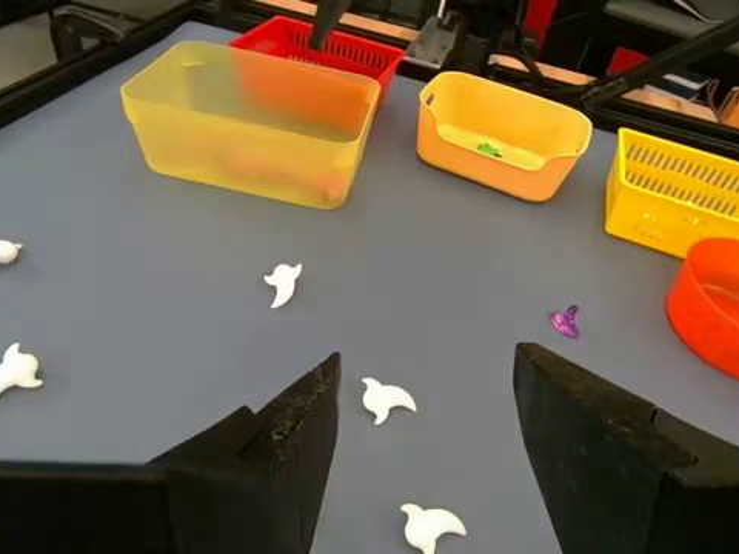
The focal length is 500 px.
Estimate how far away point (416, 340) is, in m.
0.326
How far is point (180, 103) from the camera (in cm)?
46.0
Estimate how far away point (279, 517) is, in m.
0.062
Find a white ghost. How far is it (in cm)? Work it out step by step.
Position in the image: (387, 402)
Endpoints: (364, 404), (403, 389)
Size in pixels = √((403 - 364)² + (404 - 389)²) = 42 px
True size ≈ 2.4 cm
Distance = focal length × true size / size in pixels = 500 × 2.4 / 42 = 28.6 cm
